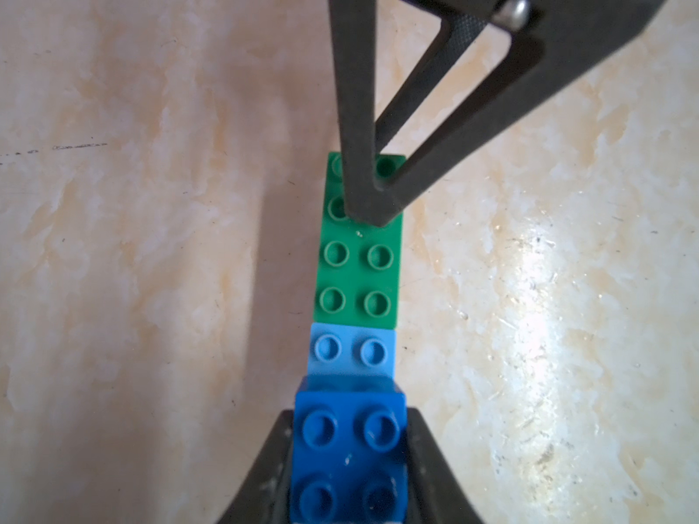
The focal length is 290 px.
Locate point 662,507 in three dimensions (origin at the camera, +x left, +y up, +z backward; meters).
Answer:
(-0.169, -0.124, -0.161)

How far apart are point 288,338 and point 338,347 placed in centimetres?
9.5

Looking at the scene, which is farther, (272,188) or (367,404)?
(272,188)

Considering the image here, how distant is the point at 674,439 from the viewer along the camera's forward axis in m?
0.165

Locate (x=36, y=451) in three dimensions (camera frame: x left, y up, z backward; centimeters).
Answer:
(19.7, -11.2, -18.4)

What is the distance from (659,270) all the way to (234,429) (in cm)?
27.2

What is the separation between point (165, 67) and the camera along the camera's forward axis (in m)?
0.218

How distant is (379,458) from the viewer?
0.077 metres

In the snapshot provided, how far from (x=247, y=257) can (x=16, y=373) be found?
16.7 centimetres

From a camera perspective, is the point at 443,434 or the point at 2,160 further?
the point at 2,160

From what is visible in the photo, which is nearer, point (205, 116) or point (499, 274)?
point (499, 274)

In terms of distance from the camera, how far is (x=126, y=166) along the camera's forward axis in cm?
20.9

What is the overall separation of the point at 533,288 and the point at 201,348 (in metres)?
0.210

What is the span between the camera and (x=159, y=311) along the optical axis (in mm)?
192

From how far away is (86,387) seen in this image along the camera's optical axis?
0.188 metres

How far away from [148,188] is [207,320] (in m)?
0.099

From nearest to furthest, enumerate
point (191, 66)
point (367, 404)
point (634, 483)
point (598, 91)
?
point (367, 404) < point (634, 483) < point (598, 91) < point (191, 66)

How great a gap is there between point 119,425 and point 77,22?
0.939 ft

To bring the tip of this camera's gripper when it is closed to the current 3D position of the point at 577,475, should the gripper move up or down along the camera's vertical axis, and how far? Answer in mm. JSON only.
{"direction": "down", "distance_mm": 62}

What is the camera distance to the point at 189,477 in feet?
0.581

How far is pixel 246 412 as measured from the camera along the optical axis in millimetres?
180

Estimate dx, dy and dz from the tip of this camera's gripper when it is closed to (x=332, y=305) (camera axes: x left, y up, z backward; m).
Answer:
(0.005, 0.035, -0.008)

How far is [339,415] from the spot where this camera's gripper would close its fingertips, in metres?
0.018

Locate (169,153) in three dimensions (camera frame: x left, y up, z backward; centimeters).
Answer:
(12.9, 7.3, -20.8)

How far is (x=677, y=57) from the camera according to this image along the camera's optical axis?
196 mm

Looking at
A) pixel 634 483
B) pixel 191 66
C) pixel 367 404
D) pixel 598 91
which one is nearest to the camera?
pixel 367 404

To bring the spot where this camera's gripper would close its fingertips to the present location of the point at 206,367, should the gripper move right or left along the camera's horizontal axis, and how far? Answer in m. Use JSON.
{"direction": "left", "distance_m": 0.090}
